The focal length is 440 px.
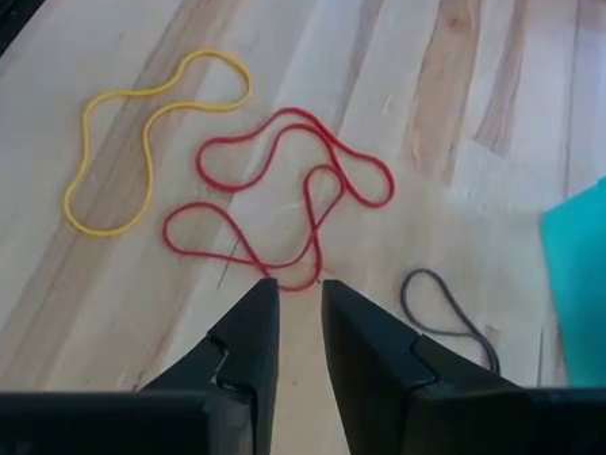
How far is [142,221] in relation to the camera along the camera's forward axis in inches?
8.65

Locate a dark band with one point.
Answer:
(448, 312)

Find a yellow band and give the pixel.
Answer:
[144, 134]

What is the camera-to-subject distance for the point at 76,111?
8.75 inches

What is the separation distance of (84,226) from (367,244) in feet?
0.52

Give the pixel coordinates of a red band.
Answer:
[259, 172]

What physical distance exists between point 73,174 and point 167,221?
52mm

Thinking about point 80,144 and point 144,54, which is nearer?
point 80,144

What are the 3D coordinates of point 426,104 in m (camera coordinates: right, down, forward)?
(0.088, -0.088, 0.323)

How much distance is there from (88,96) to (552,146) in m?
0.34

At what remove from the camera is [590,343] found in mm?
287

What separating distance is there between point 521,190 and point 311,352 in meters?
0.21

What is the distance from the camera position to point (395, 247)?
27.6 centimetres

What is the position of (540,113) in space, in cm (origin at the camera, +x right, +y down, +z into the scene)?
(19.1, -9.2, 37.0)

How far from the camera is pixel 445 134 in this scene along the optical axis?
0.32 m

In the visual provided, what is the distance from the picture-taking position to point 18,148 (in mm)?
206

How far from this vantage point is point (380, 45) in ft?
1.06

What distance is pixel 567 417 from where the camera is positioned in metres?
0.04

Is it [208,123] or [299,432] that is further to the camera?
[208,123]

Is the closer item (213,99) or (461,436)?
(461,436)
